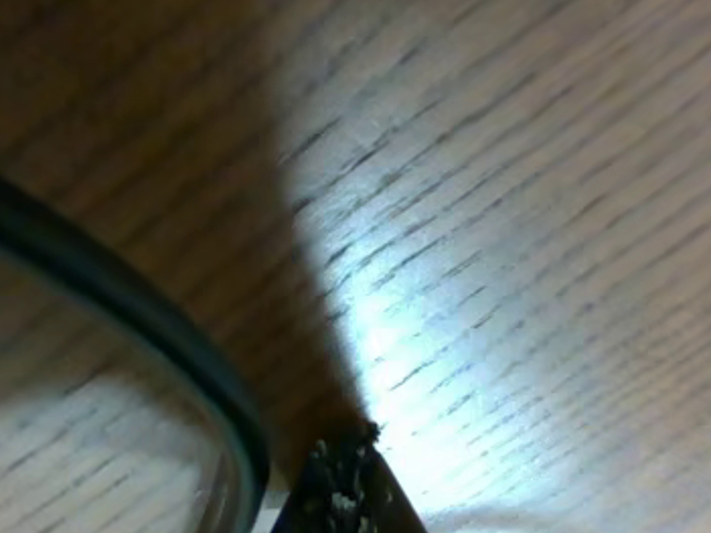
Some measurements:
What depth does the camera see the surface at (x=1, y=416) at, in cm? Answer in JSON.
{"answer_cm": 7.4}
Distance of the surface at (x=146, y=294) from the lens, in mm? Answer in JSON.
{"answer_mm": 70}
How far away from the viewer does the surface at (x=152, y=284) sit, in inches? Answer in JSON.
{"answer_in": 2.8}
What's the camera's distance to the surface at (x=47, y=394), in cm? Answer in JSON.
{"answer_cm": 7.4}
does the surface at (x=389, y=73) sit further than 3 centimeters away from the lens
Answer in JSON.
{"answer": true}
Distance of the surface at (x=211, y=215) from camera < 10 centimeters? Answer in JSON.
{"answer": true}
